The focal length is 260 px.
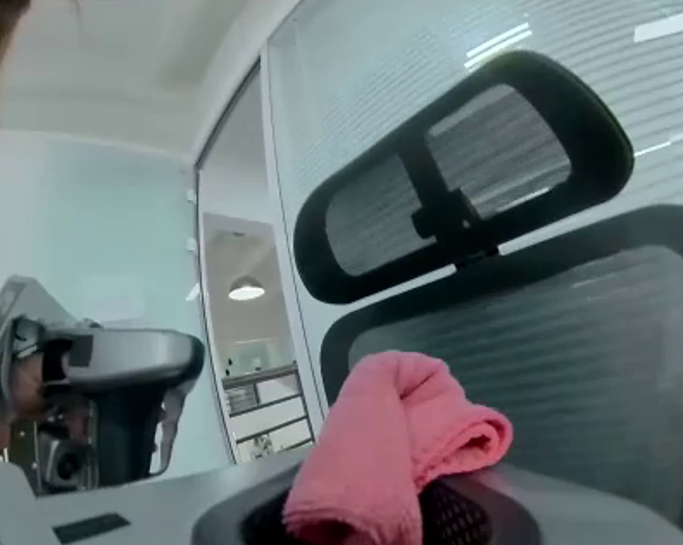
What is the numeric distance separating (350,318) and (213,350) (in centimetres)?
118.5

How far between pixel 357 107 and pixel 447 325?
22.02 inches

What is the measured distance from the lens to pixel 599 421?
0.477 feet

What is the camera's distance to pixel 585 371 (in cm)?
17.2

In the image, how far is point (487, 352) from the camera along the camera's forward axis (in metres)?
0.253

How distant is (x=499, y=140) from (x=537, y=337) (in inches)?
7.86

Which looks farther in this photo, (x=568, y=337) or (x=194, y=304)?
(x=194, y=304)

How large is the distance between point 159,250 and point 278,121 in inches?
38.16

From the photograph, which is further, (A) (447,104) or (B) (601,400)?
(A) (447,104)

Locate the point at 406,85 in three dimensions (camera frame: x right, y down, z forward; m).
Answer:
(0.124, -0.403, 0.499)

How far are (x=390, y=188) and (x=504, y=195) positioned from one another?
0.421 ft

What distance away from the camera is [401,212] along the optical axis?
0.300 meters

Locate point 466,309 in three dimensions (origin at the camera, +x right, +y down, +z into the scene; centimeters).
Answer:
(14.9, 4.2, 28.6)

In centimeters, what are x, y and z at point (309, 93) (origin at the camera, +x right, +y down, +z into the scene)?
(-10.8, -54.8, 74.8)

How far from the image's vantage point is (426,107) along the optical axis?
0.894 ft

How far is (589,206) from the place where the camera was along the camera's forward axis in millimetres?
168

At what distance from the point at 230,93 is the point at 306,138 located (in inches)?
37.15

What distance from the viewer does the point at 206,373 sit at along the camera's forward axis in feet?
4.043

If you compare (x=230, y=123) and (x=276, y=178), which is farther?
(x=230, y=123)

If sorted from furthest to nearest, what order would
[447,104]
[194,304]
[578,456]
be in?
1. [194,304]
2. [447,104]
3. [578,456]

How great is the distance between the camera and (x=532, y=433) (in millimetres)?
189

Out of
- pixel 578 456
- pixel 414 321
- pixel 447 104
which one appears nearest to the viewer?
pixel 578 456

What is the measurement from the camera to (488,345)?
254 millimetres
